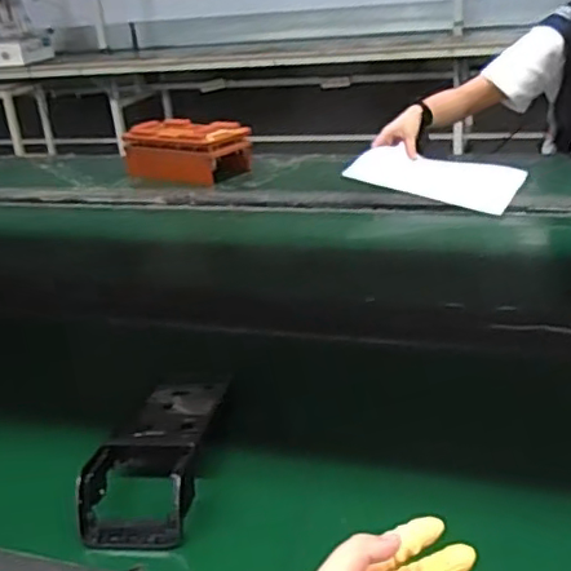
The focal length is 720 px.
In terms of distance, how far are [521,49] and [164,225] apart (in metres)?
0.830

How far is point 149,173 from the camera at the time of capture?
1.490m

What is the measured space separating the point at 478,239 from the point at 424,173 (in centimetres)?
19.6

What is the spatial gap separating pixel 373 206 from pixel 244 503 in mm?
735

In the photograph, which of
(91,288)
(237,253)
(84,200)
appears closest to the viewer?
(91,288)

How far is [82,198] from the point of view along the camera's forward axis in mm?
1391

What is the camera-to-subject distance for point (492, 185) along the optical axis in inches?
46.74

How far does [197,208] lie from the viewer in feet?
4.174

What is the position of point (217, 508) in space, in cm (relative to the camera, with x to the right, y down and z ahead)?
(-5.1, 16.8, 54.6)

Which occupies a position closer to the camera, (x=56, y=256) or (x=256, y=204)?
(x=56, y=256)

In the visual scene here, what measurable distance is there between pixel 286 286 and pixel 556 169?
2.496 ft

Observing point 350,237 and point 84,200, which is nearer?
point 350,237

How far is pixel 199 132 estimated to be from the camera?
4.718ft

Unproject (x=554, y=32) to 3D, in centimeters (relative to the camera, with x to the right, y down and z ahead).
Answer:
(54.9, -51.5, 146.2)

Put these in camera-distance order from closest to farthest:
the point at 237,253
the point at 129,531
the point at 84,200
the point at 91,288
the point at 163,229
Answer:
the point at 129,531 < the point at 91,288 < the point at 237,253 < the point at 163,229 < the point at 84,200

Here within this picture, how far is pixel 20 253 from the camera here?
1.125 m

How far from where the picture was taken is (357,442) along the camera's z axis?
0.765 metres

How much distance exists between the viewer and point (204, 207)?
127.2 centimetres

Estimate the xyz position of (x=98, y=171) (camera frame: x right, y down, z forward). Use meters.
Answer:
(-0.412, -0.252, 1.591)

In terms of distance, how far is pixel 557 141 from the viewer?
1.531 meters

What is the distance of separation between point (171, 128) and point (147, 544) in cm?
111.2

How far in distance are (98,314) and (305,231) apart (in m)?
0.401

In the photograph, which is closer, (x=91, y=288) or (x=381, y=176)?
(x=91, y=288)
